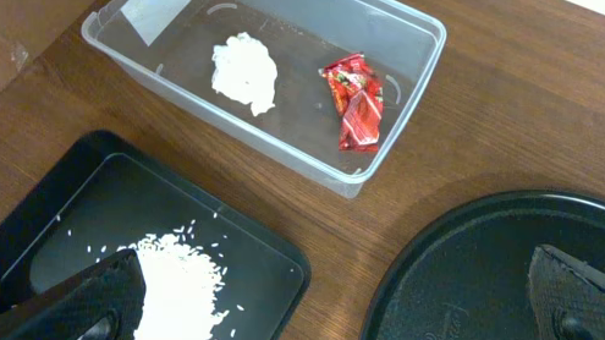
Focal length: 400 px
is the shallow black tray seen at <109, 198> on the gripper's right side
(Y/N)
N
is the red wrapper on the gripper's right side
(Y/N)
Y
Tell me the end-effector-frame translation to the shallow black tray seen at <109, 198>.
23.4 centimeters to the left, 16.8 centimeters down, 25.6 centimeters forward
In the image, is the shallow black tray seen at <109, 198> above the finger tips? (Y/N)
Y
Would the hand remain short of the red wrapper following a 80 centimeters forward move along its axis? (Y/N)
N
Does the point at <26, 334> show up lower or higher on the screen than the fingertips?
lower
